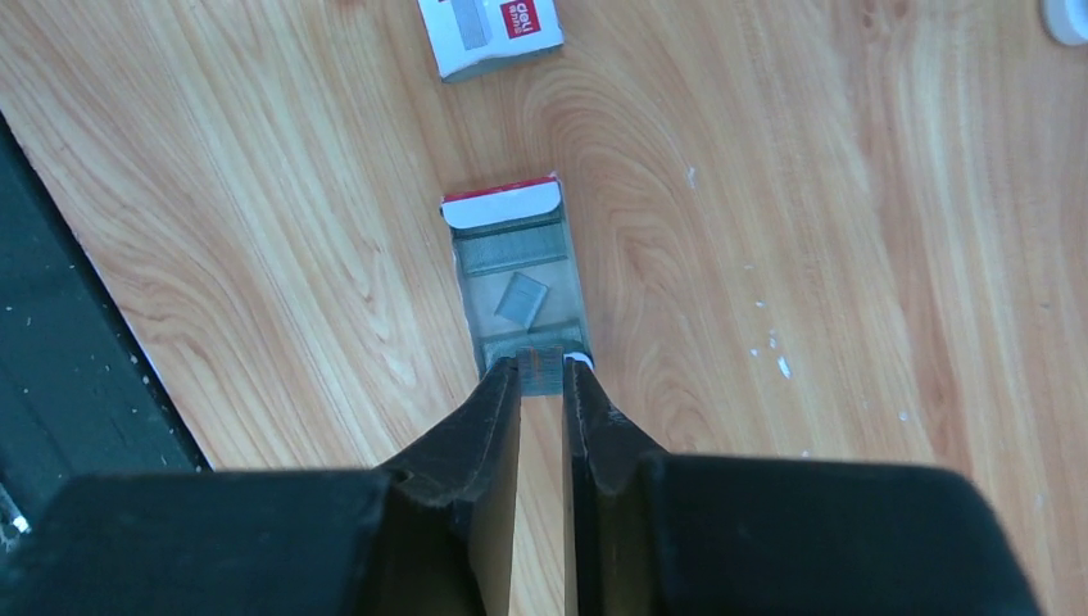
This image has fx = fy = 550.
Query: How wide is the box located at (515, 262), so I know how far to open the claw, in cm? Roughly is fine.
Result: About 4 cm
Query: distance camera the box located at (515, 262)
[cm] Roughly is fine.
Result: About 18 cm
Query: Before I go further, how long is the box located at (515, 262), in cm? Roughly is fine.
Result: About 7 cm
